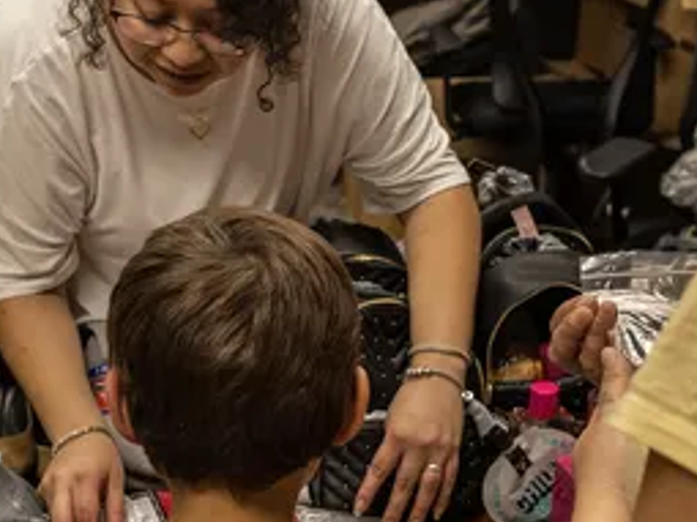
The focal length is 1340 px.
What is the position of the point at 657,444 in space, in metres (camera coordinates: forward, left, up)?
(0.63, -0.14, -0.09)

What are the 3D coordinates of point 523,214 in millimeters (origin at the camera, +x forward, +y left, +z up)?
(2145, -278, 73)

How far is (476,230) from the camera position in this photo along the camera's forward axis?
5.93 feet

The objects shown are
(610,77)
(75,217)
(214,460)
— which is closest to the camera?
(214,460)

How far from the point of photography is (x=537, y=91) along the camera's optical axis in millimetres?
4019

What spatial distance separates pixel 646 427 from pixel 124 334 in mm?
516

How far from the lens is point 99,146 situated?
1628mm

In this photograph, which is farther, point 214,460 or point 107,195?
point 107,195

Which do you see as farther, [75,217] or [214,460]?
[75,217]

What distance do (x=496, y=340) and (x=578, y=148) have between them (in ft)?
7.64

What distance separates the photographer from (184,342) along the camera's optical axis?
39.6 inches

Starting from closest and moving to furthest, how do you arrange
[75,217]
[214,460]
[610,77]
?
[214,460] < [75,217] < [610,77]

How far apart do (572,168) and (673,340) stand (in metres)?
3.47

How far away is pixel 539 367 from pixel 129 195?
0.58m

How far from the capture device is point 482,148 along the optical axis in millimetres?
4177

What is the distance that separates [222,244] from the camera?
1.06m

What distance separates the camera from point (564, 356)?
1135 mm

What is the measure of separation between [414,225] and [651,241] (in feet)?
5.05

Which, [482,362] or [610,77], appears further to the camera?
[610,77]

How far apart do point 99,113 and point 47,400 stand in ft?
1.15

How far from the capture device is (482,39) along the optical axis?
4.42 m

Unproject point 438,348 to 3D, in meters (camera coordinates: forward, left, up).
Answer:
(1.63, -0.11, -0.11)

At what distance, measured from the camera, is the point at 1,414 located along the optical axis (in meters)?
1.63
